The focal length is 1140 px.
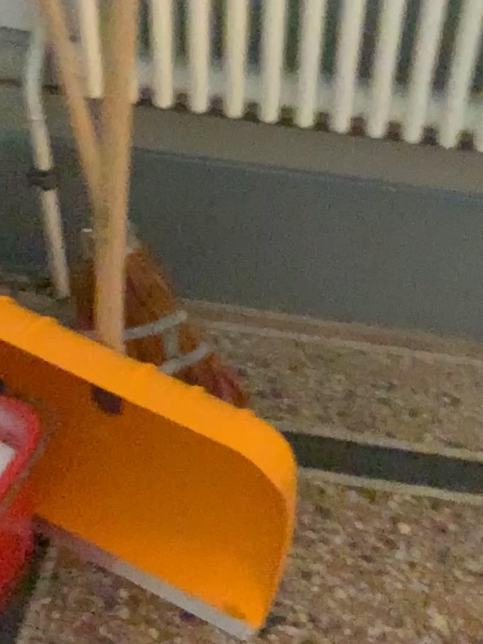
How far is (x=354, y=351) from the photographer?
5.71ft

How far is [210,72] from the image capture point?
1381 millimetres

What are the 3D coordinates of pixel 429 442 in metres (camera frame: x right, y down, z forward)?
(0.27, 0.17, 1.63)

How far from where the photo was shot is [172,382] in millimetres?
1300

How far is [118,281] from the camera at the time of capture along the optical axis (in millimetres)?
1317

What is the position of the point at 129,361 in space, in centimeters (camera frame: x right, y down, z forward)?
(-13, 4, 132)

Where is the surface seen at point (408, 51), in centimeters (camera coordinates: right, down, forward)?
(20, -32, 131)

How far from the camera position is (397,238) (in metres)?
1.63

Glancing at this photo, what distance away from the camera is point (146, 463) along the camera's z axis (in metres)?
1.47

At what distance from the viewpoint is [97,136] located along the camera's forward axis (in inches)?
46.1

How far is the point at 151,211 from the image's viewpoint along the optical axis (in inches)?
66.1

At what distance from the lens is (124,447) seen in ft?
4.85
